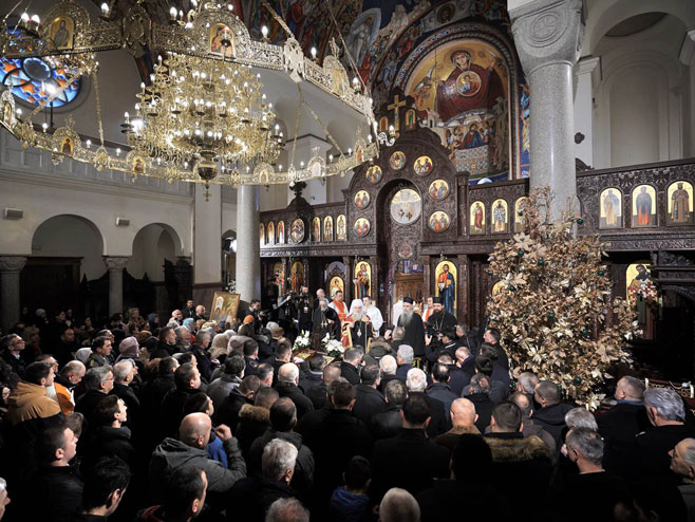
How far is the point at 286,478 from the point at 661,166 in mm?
8478

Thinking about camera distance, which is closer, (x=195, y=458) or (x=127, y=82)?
(x=195, y=458)

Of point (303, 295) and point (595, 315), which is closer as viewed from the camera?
point (595, 315)

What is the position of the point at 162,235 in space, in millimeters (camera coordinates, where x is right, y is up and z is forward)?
(-8065, 1126, 17125)

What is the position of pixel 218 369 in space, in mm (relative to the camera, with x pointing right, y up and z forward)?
(-1559, -1304, 4742)

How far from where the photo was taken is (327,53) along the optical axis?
14.7m

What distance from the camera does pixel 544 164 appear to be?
21.8ft

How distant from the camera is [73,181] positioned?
12.0 meters

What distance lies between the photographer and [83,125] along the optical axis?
42.4ft

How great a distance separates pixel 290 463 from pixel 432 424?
1651 mm

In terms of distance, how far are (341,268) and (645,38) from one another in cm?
1230

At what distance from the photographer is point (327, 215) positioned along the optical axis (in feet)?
42.7

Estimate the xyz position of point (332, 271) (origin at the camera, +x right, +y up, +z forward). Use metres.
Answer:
(-0.52, -0.34, 13.35)

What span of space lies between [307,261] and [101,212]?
683cm

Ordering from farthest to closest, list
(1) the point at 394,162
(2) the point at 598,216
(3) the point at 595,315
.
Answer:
(1) the point at 394,162
(2) the point at 598,216
(3) the point at 595,315

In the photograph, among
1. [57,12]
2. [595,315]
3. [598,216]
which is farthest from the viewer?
[598,216]

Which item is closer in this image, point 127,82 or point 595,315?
point 595,315

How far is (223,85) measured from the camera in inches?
263

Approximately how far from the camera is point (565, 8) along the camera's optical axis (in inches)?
261

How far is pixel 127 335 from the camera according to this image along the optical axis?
7.83 meters

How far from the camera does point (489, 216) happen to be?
962 centimetres

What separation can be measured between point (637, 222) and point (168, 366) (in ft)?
27.5

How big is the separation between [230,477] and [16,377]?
379 centimetres
